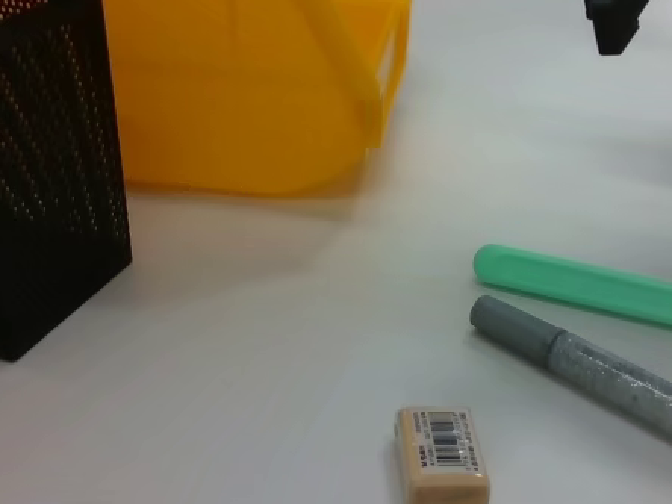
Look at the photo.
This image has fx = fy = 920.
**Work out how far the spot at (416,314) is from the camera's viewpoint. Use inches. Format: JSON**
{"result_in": 13.4}

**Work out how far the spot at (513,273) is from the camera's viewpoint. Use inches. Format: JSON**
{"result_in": 13.8}

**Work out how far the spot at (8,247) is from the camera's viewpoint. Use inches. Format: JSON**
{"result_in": 11.6}

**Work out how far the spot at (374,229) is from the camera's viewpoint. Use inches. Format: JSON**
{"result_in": 15.6}

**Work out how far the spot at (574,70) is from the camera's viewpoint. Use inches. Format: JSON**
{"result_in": 22.4}

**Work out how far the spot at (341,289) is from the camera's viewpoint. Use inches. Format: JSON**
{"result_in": 13.9}

